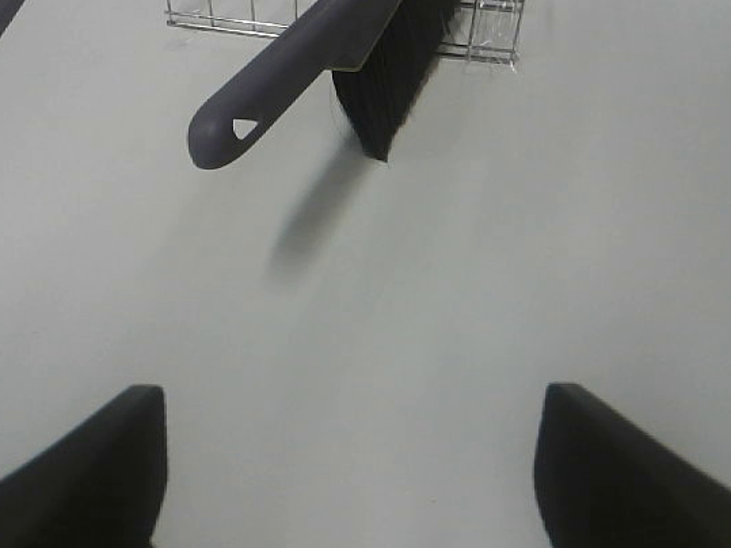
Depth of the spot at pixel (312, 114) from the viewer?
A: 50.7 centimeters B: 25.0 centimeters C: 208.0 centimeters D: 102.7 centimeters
A
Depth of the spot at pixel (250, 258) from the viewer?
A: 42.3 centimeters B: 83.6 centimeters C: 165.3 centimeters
A
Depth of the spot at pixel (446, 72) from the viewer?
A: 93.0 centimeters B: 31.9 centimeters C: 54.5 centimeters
C
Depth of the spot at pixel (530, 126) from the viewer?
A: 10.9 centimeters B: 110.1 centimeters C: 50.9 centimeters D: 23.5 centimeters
C
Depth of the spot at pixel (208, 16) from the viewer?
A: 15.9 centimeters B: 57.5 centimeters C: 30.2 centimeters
B
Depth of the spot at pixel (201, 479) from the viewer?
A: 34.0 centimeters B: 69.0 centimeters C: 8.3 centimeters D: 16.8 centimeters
A
